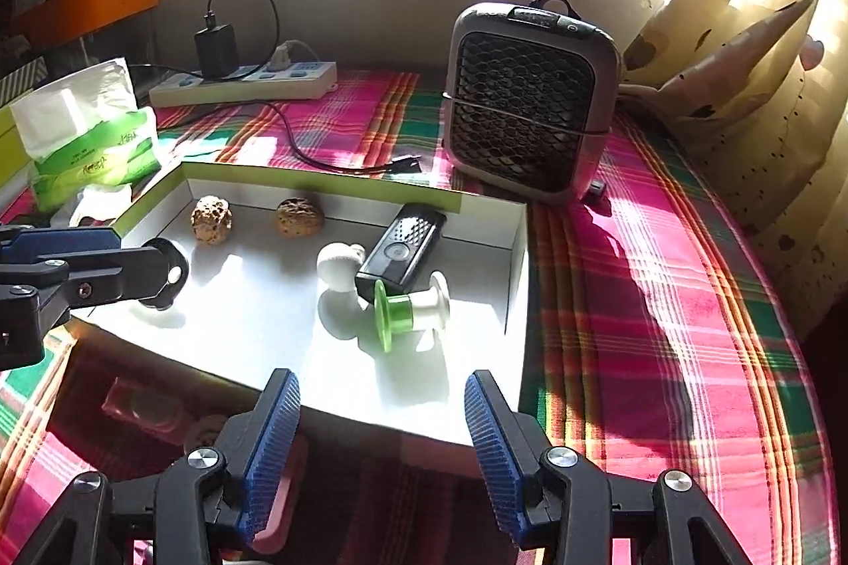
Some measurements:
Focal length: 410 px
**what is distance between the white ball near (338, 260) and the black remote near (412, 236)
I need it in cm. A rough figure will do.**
approx 4cm

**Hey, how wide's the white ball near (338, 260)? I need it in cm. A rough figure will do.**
Looks like 2cm.

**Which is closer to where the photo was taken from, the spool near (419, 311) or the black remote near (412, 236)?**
The spool is closer.

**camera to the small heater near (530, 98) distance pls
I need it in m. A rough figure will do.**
0.23m, roughly.

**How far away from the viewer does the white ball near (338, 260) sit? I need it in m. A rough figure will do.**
About 0.21m from the camera.

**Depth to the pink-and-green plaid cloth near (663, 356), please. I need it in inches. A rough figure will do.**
It's about 7in away.

